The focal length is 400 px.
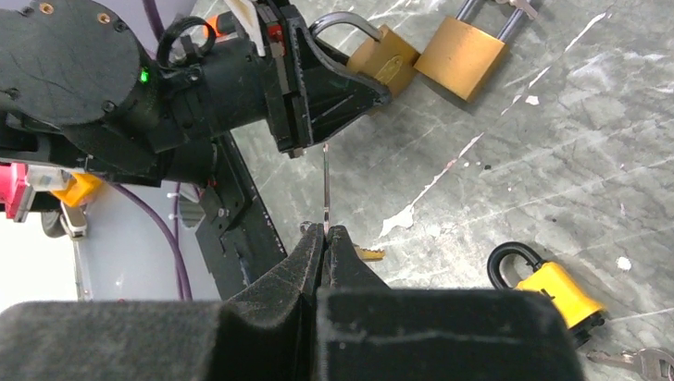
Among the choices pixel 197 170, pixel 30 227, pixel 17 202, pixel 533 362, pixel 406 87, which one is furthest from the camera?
pixel 30 227

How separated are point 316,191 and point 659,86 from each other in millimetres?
272

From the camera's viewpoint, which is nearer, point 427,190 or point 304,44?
point 304,44

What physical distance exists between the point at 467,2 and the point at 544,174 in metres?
0.14

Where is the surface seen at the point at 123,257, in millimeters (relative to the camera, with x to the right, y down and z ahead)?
(-365, 115, 693)

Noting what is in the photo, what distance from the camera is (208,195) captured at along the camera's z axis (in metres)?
0.51

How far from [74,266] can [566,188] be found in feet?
3.20

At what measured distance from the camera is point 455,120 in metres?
0.30

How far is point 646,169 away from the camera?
21.5cm

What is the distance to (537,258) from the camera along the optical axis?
237 millimetres

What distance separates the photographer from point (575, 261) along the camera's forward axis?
0.23 metres

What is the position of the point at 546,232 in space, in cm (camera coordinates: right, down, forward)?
(13.0, 2.6, 24.6)

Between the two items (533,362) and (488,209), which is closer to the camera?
(533,362)

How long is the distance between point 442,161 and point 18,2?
2.017ft

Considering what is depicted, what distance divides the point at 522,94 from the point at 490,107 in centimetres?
2.3

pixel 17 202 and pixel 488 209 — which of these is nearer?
pixel 488 209

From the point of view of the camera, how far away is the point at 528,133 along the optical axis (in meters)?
0.26

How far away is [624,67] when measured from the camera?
0.744ft

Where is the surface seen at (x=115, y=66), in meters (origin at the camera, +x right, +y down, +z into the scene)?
(-0.095, -0.054, 0.173)

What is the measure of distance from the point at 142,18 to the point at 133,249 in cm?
37.4

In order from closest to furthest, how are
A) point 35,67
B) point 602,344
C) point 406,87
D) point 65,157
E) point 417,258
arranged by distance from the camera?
point 35,67, point 602,344, point 65,157, point 417,258, point 406,87

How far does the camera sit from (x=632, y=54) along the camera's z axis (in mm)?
225

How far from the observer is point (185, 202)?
1.831 ft
